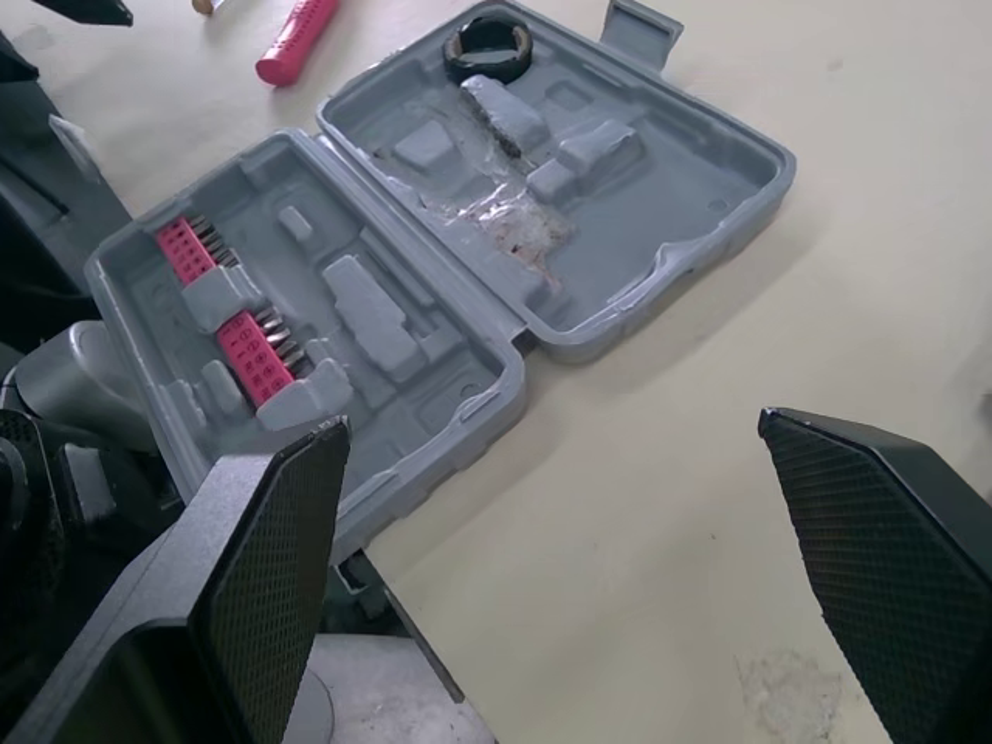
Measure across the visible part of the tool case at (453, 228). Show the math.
Physical size ≈ 25.0 cm
Opposite edges: (161, 448), (658, 75)
Apparent size = sqrt((658 - 161)^2 + (448 - 75)^2) = 621 px
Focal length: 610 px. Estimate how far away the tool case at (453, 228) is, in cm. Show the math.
Distance from the camera = focal length * physical size / apparent size = 610 * 25.0 / 621 = 24.6 cm
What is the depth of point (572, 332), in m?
0.207
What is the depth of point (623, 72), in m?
0.270
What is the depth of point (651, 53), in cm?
26.0
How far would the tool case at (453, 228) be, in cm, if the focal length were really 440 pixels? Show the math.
Distance from the camera = focal length * physical size / apparent size = 440 * 25.0 / 621 = 17.7 cm
